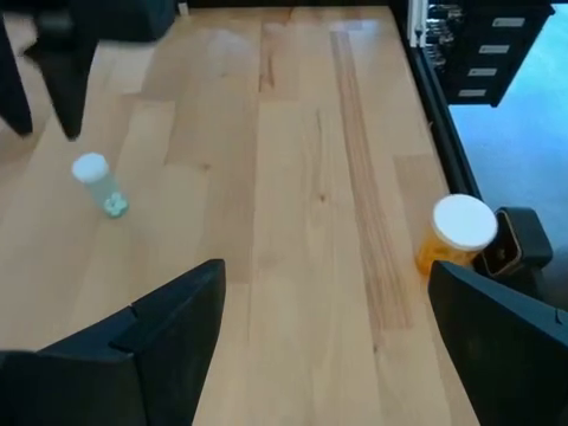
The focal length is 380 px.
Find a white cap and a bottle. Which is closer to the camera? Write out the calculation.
White cap: at (466, 225), depth ~ 27.4 cm
Bottle: at (92, 173), depth ~ 30.8 cm
Compare the depths: 27.4 < 30.8
Closer to the camera: white cap
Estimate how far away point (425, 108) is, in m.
0.45
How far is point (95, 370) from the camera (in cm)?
5.2
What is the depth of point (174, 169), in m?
0.39
